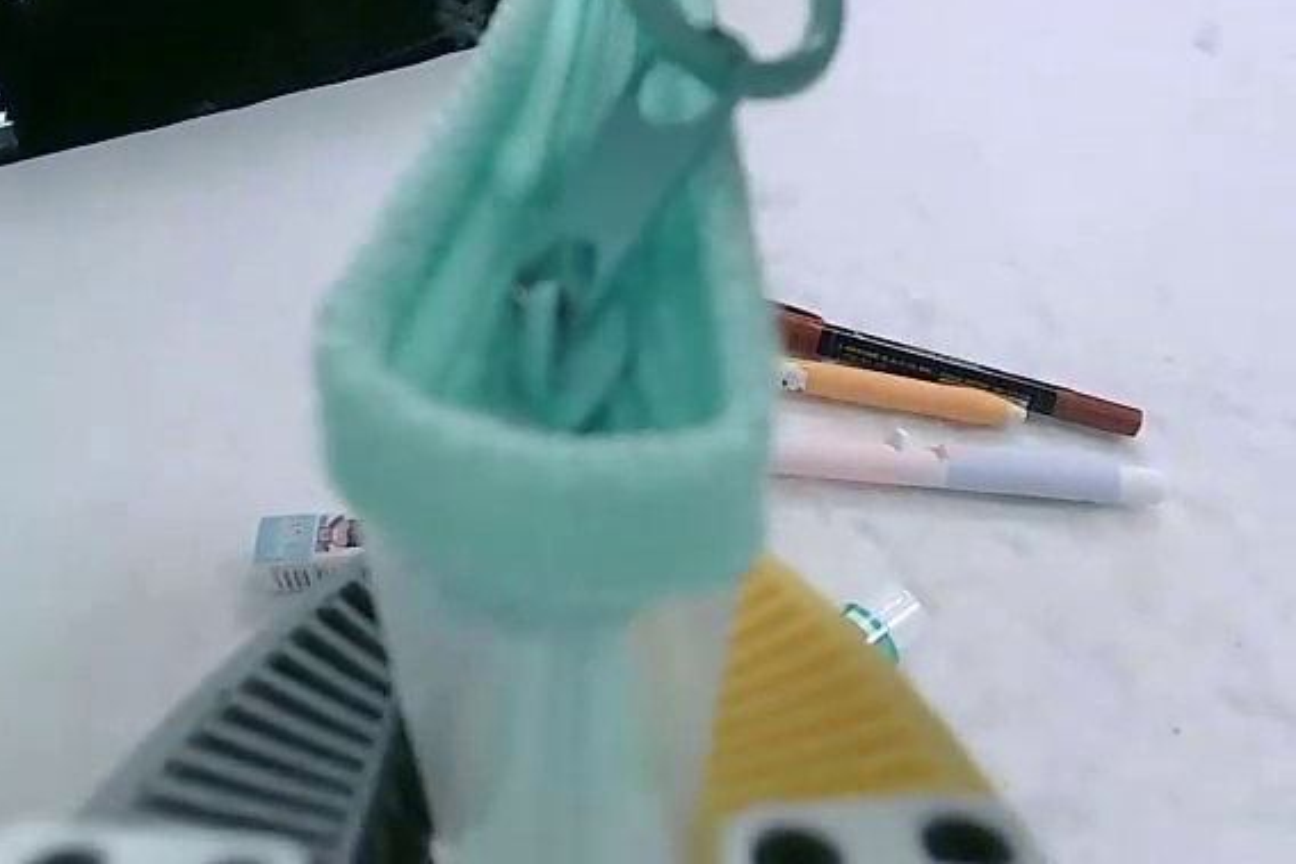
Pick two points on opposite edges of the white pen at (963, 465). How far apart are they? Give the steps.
True span ≈ 10.8 cm
Edges: (774, 449), (1163, 482)
Span in the image = √((1163 - 774)² + (482 - 449)²) = 390 px
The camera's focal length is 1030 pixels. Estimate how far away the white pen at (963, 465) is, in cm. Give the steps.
Depth = focal length × true span / span in the image = 1030 × 10.8 / 390 = 28.5 cm
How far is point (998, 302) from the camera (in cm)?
36.0
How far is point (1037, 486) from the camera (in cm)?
29.5
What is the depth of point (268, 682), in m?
0.124
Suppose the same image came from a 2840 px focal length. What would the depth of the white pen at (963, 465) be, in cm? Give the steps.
Depth = focal length × true span / span in the image = 2840 × 10.8 / 390 = 78.6 cm
